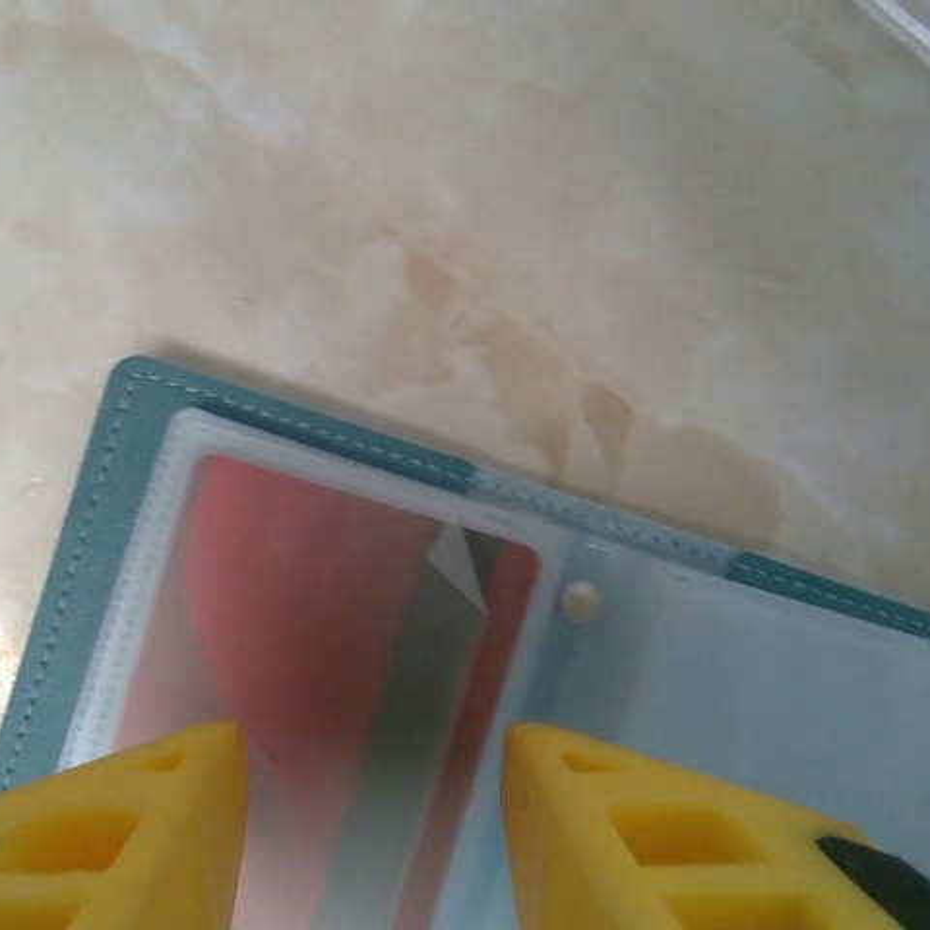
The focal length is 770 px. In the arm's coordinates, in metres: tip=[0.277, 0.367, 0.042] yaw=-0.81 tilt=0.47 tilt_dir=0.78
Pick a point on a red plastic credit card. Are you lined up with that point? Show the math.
Red plastic credit card: at (314, 640)
Where the gripper would land: (377, 711)
Gap right in the image ≈ -0.009 m
Gap up in the image ≈ 0.011 m
Image right, in the arm's axes = (cos(yaw), sin(yaw)) = (cos(-0.81), sin(-0.81)) = (0.689, -0.724)
Image up, in the arm's axes = (-sin(yaw), cos(yaw)) = (0.724, 0.689)
Move = gap right × image right + gap up × image up = -0.009 × (0.689, -0.724) + 0.011 × (0.724, 0.689) = (0.002, 0.014) m
New position = tip + move = (0.277, 0.367) + (0.002, 0.014) = (0.279, 0.381) m
Length of the move = √(0.002² + 0.014²) = 0.014 m
Lined up (within 0.02 m)? 0.014 < 0.02, so yes
